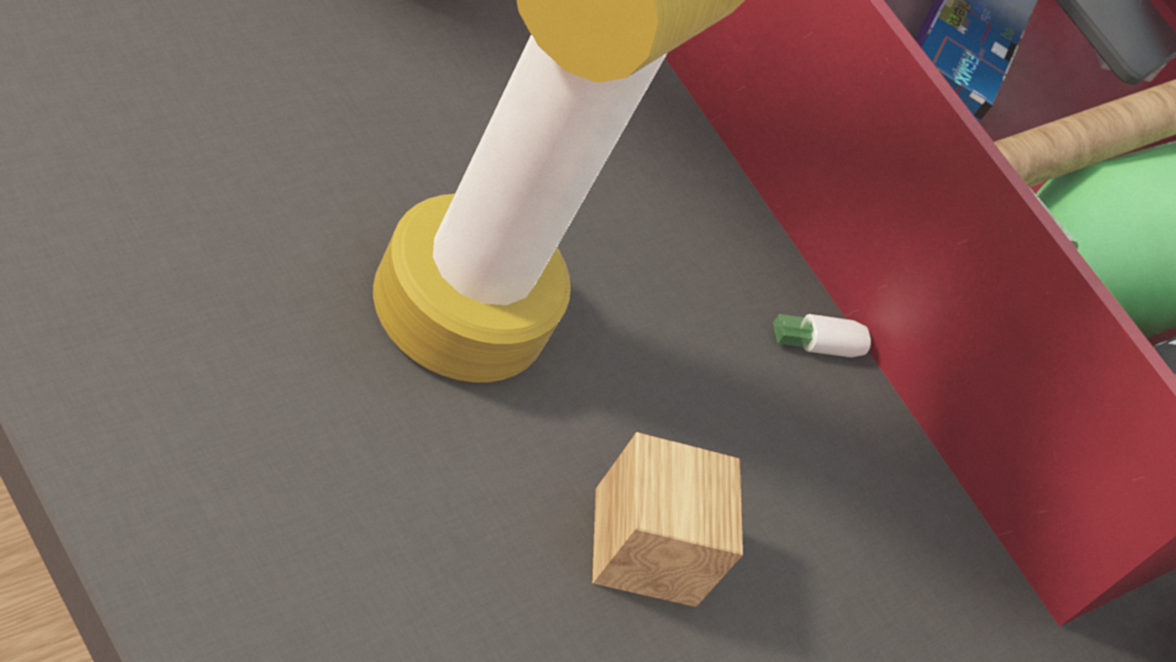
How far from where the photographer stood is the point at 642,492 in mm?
611

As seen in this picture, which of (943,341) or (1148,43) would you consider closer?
(943,341)

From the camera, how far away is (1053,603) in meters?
0.707

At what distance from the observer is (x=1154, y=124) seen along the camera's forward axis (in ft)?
2.565

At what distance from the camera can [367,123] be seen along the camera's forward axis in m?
0.731

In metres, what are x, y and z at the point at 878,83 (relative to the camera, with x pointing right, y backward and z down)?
(0.126, -0.723, -0.108)

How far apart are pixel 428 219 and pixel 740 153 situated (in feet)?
0.662

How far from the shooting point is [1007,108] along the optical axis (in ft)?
2.998

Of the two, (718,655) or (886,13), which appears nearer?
(718,655)

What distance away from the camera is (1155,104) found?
78.3 cm

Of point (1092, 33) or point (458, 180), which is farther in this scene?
point (1092, 33)

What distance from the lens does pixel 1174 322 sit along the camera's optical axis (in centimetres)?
78.4

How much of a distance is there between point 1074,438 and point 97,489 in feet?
1.258

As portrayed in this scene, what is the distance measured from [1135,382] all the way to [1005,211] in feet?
0.287

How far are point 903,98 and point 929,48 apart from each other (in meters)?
0.149

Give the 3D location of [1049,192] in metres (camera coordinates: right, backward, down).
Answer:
(0.218, -0.784, -0.065)

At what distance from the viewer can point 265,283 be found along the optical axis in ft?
2.161
